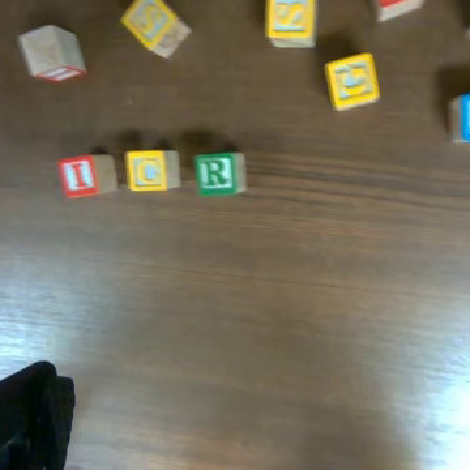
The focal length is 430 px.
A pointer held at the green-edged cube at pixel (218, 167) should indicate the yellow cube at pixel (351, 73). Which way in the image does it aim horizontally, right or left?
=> right
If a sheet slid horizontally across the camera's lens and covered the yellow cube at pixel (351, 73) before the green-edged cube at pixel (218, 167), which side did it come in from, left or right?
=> right
